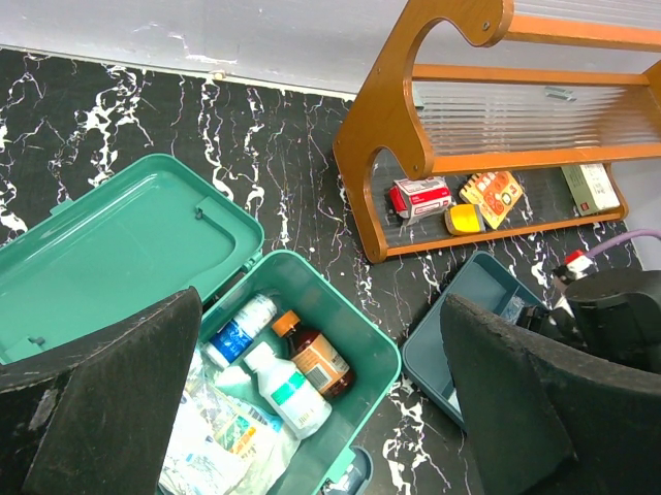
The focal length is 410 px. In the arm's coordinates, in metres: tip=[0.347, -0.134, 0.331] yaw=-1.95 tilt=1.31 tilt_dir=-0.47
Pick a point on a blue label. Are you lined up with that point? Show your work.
Blue label: at (232, 340)
Where the gripper would land if lowered vertically: (225, 385)
Offset right in the picture ≈ 0.002 m
Offset up in the picture ≈ 0.042 m
Picture right, in the arm's axes = (cos(yaw), sin(yaw)) = (cos(-1.95), sin(-1.95)) = (-0.370, -0.929)
Picture up, in the arm's axes = (-sin(yaw), cos(yaw)) = (0.929, -0.370)
Move = offset right × picture right + offset up × picture up = 0.002 × (-0.370, -0.929) + 0.042 × (0.929, -0.370) = (0.038, -0.017) m
Target = tip + move = (0.347, -0.134) + (0.038, -0.017) = (0.385, -0.151) m
Distance to move = √(0.038² + (-0.017)²) = 0.042 m
Lined up (within 0.02 m)? 0.042 ≥ 0.02, so no
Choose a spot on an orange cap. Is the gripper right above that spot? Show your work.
Orange cap: at (287, 320)
Where the gripper would land if lowered vertically: (225, 385)
Offset right in the picture ≈ 0.056 m
Offset up in the picture ≈ 0.065 m
Picture right, in the arm's axes = (cos(yaw), sin(yaw)) = (cos(-1.95), sin(-1.95)) = (-0.370, -0.929)
Picture up, in the arm's axes = (-sin(yaw), cos(yaw)) = (0.929, -0.370)
Move = offset right × picture right + offset up × picture up = 0.056 × (-0.370, -0.929) + 0.065 × (0.929, -0.370) = (0.040, -0.076) m
Target = tip + move = (0.347, -0.134) + (0.040, -0.076) = (0.387, -0.210) m
Distance to move = √(0.040² + (-0.076)²) = 0.086 m
Lined up (within 0.02 m)? 0.086 ≥ 0.02, so no
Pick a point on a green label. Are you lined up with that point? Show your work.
Green label: at (294, 382)
Where the gripper would land if lowered vertically: (225, 385)
Offset right in the picture ≈ 0.064 m
Offset up in the picture ≈ 0.002 m
Picture right, in the arm's axes = (cos(yaw), sin(yaw)) = (cos(-1.95), sin(-1.95)) = (-0.370, -0.929)
Picture up, in the arm's axes = (-sin(yaw), cos(yaw)) = (0.929, -0.370)
Move = offset right × picture right + offset up × picture up = 0.064 × (-0.370, -0.929) + 0.002 × (0.929, -0.370) = (-0.022, -0.060) m
Target = tip + move = (0.347, -0.134) + (-0.022, -0.060) = (0.325, -0.194) m
Distance to move = √((-0.022)² + (-0.060)²) = 0.064 m
Lined up (within 0.02 m)? 0.064 ≥ 0.02, so no
